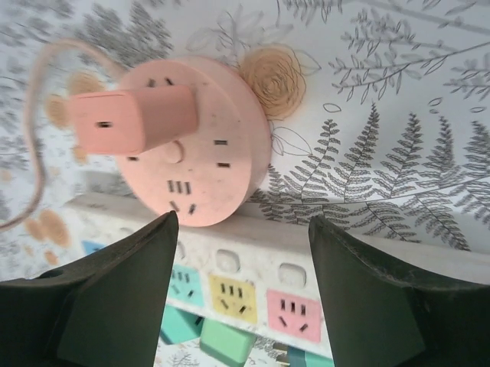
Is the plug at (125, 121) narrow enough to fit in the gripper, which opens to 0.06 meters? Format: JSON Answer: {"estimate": true}
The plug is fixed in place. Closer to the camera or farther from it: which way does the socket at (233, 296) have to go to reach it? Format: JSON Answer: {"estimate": "closer"}
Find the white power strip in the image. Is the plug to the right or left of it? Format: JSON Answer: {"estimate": "left"}
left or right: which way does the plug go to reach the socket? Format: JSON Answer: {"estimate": "right"}
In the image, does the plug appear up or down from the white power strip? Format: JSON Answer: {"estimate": "up"}
